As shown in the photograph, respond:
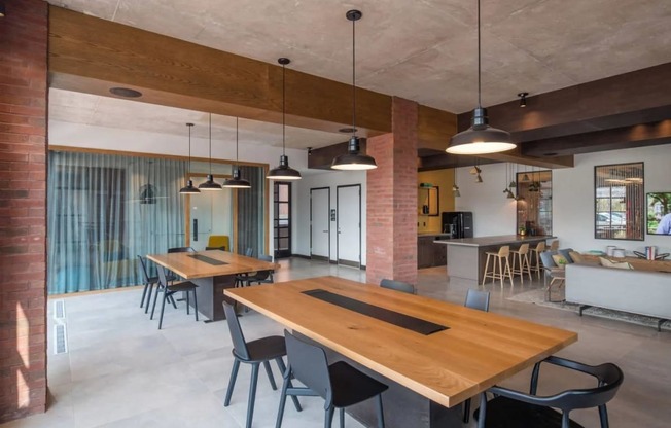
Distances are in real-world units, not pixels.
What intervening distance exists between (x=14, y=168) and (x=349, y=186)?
7593 mm

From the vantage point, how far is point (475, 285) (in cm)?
735

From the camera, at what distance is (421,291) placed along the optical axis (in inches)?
267

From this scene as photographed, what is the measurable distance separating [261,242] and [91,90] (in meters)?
5.42

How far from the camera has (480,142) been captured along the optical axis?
2.00 m

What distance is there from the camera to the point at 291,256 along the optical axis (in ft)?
38.6

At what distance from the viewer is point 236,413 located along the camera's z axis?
8.82 ft

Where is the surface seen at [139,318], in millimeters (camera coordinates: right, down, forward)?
(-2685, 1430, 5031)

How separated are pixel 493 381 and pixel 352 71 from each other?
3448mm

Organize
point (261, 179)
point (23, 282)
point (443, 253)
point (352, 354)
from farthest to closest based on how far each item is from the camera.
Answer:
point (443, 253)
point (261, 179)
point (23, 282)
point (352, 354)

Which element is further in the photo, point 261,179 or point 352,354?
point 261,179

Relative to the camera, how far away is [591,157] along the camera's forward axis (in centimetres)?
884

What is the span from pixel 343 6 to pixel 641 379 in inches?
159

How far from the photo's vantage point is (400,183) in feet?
16.5

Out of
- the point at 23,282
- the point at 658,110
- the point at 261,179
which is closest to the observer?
the point at 23,282

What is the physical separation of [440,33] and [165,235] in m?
6.16

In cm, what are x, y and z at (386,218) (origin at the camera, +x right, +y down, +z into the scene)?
(69, 6, 500)

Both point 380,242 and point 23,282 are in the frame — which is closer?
point 23,282

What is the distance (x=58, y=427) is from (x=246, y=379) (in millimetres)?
1325

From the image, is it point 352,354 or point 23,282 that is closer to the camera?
point 352,354

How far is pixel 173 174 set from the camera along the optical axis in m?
7.28

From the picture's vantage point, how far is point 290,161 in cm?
884

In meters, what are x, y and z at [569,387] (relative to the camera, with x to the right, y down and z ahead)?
(1.95, 1.44, 3.06)
